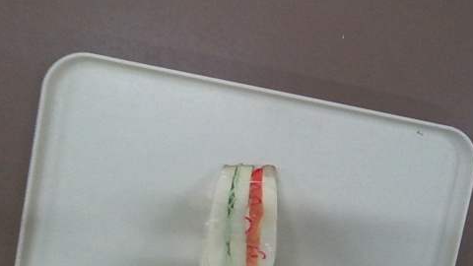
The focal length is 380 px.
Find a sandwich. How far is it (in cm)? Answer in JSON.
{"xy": [237, 260], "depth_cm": 30.2}
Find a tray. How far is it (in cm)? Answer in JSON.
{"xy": [107, 175], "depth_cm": 32.1}
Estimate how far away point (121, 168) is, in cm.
32.1
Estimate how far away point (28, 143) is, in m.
0.316
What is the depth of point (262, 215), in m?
0.307
